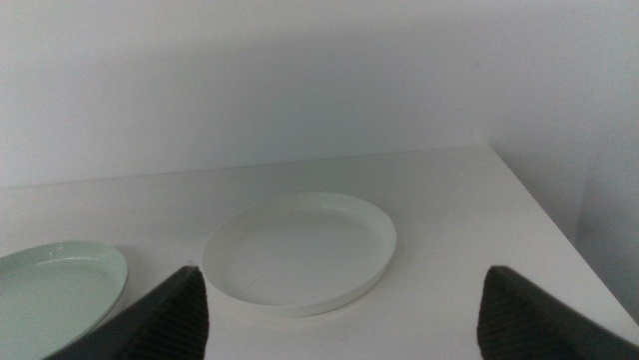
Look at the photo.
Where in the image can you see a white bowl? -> 300,250
